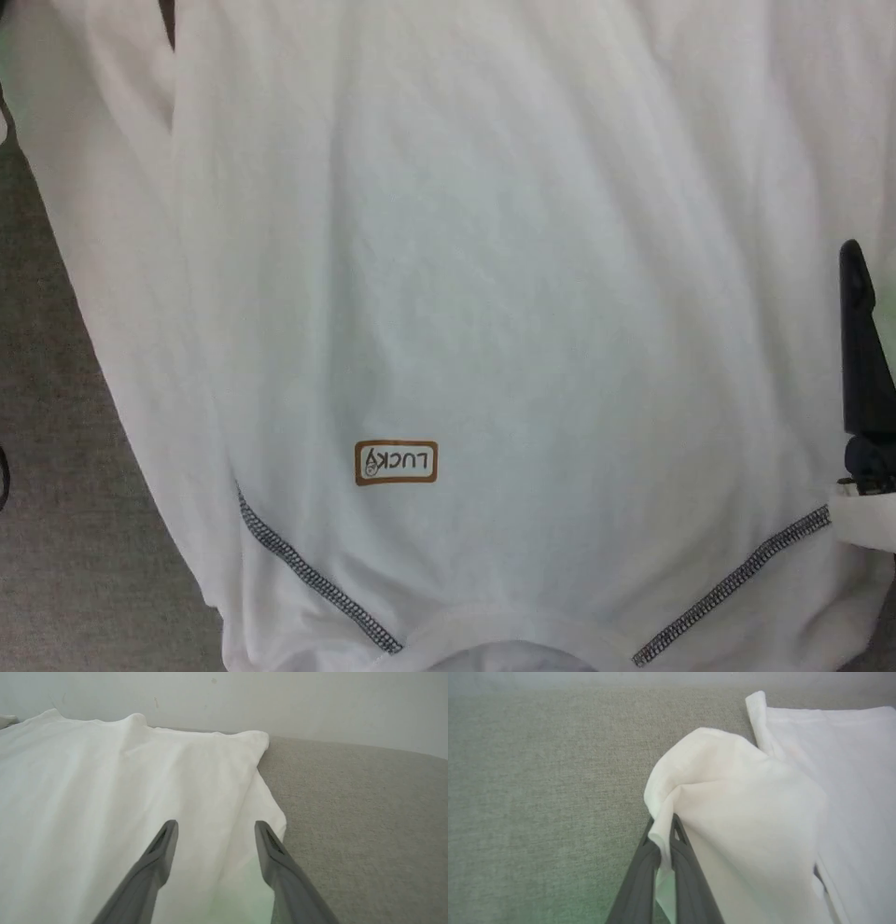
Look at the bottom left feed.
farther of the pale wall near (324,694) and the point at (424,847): the pale wall near (324,694)
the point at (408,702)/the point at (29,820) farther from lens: the point at (408,702)
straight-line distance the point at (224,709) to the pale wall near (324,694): 19 centimeters
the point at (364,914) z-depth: 11 centimeters
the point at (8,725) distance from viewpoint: 30 centimeters
